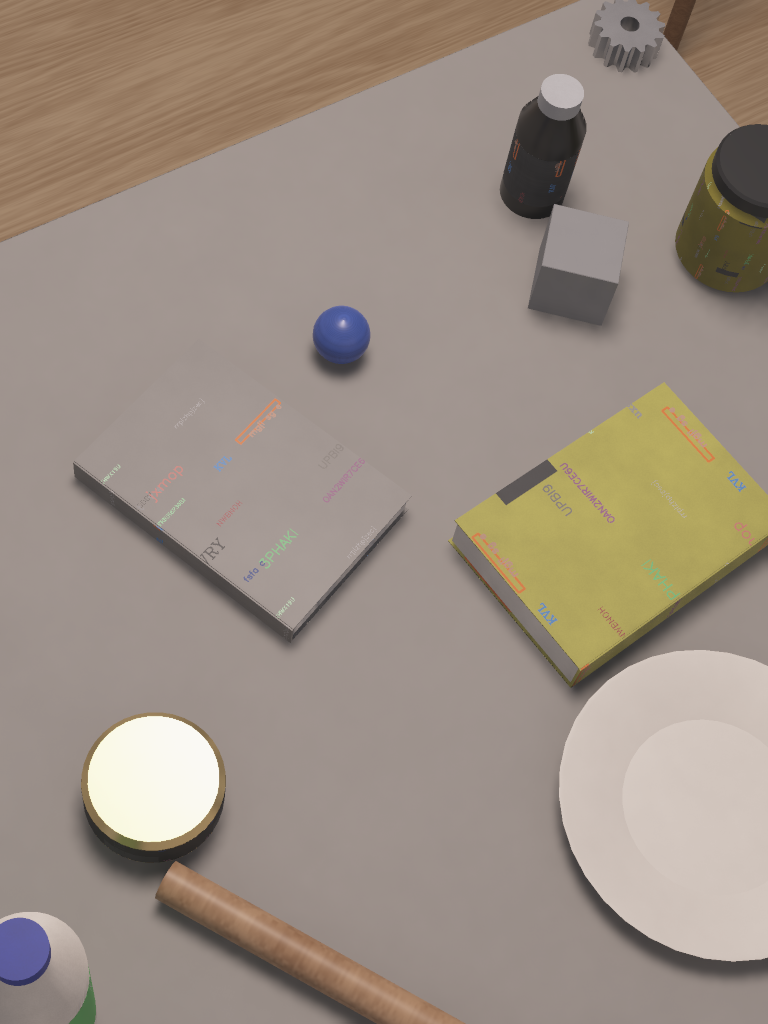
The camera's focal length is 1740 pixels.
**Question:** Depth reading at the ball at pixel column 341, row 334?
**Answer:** Approx. 1176 millimeters.

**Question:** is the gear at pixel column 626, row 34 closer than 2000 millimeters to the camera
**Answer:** Yes.

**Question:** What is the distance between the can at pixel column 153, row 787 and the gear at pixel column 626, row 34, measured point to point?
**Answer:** Approx. 697 millimeters.

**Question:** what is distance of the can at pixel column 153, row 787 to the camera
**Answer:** Approx. 1024 millimeters.

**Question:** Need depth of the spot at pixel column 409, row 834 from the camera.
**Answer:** Approx. 1064 millimeters.

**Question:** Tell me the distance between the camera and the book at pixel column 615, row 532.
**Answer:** Approx. 1138 millimeters.

